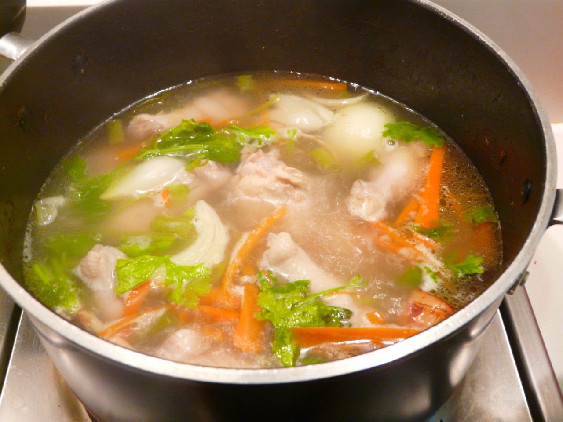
**Question:** Which would be longer on a tape measure, the green leafy garnish seen at (x=205, y=142) or the carrot stick seen at (x=349, y=334)?
**Answer:** the green leafy garnish

**Question:** What's the z-distance of the carrot stick seen at (x=349, y=334) from the camera?
**Answer:** 14 in

**Question:** need distance the green leafy garnish seen at (x=205, y=142) to the boiled meat chunk seen at (x=102, y=279)
**Answer:** 4 in

